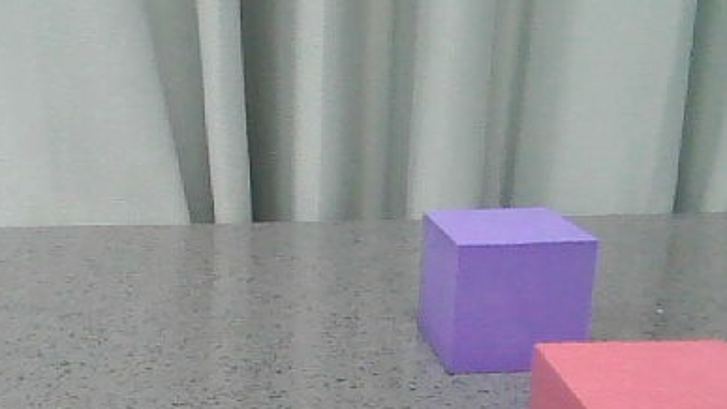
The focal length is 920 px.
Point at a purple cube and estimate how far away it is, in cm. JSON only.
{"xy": [506, 272], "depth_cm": 39.2}
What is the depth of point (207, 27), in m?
0.608
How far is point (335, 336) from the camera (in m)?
0.452
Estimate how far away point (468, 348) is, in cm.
40.3
